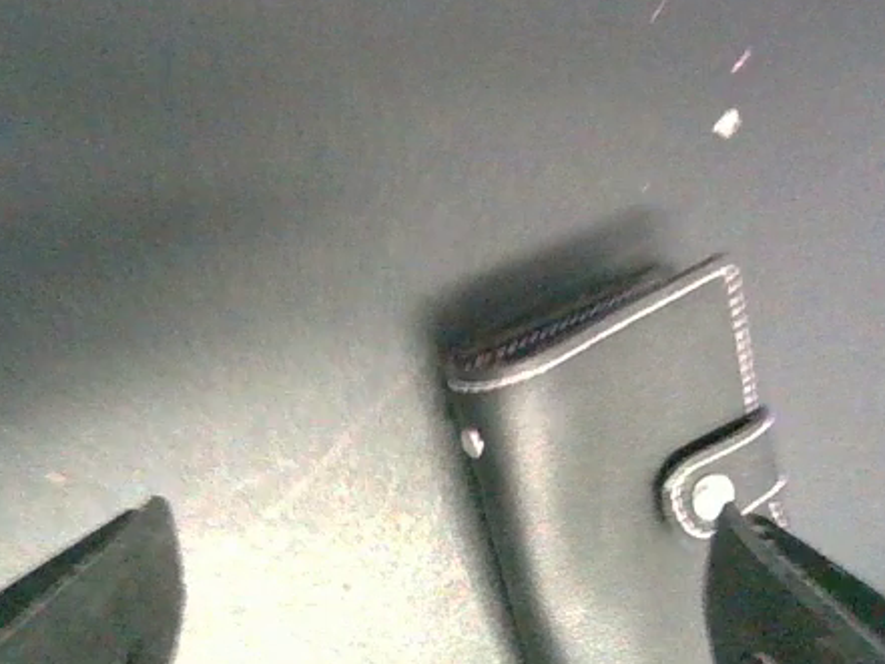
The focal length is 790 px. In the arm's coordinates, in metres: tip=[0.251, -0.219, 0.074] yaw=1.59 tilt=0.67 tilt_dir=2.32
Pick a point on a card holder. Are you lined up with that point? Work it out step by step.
Card holder: pixel (621, 536)
Going straight down, the gripper lands at: (275, 444)
Error right in the picture ≈ 0.072 m
Error up in the picture ≈ -0.024 m
Picture right, in the arm's axes = (cos(yaw), sin(yaw)) = (cos(1.59), sin(1.59)) = (-0.019, 1.000)
Picture up, in the arm's axes = (-sin(yaw), cos(yaw)) = (-1.000, -0.019)
Move = error right × picture right + error up × picture up = 0.072 × (-0.019, 1.000) + (-0.024) × (-1.000, -0.019) = (0.023, 0.072) m
Target = tip + move = (0.251, -0.219) + (0.023, 0.072) = (0.274, -0.147) m
Length of the move = √(0.023² + 0.072²) = 0.076 m
Lined up (within 0.02 m)? 0.076 ≥ 0.02, so no
